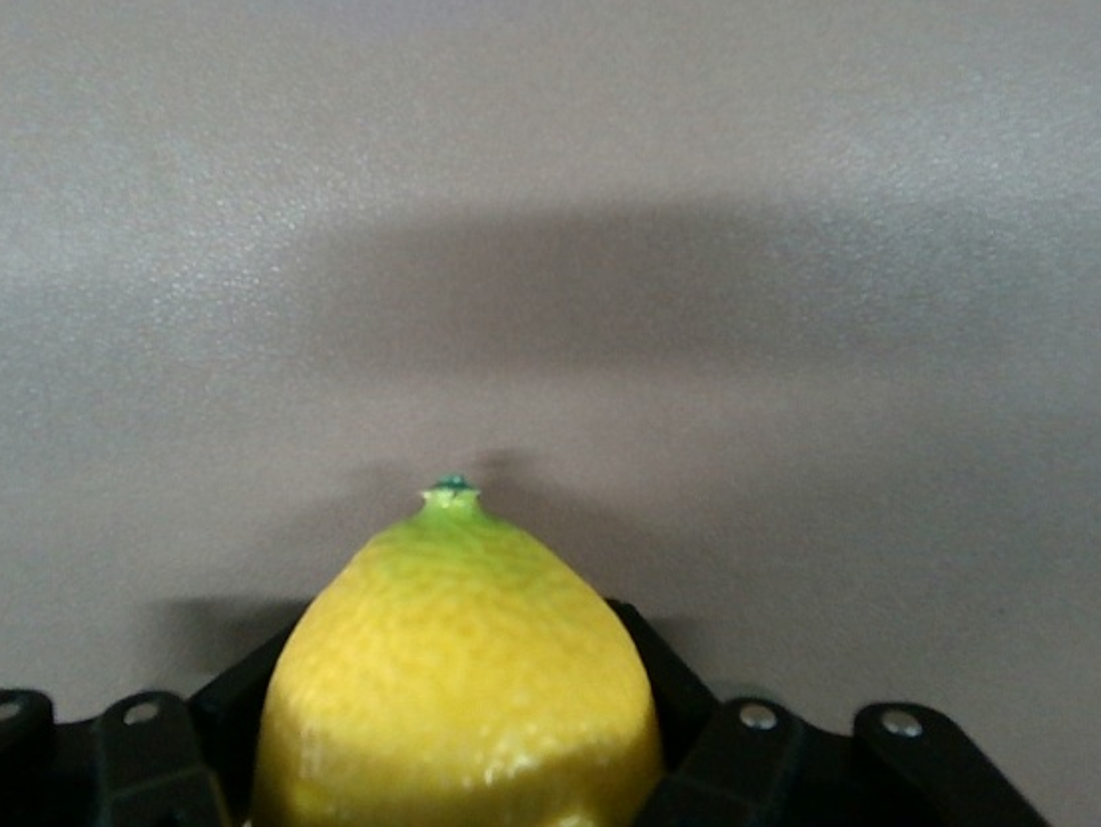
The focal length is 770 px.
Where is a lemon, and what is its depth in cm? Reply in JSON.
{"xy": [460, 686], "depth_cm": 10.1}
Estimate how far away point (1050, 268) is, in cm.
14.3
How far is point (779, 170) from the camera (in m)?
0.14
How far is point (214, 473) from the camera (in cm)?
14.1
